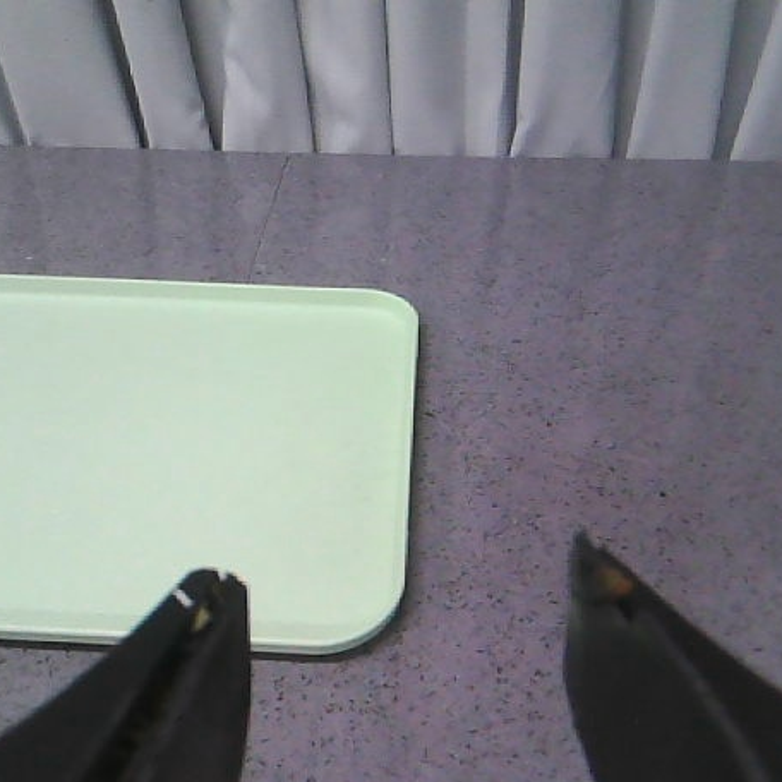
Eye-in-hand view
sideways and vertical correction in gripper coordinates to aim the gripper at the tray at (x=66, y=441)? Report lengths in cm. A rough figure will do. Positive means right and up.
(-17, -11)
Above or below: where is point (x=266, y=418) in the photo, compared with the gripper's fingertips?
above
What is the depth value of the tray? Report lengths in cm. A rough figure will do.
43
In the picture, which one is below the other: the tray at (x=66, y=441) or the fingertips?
the fingertips
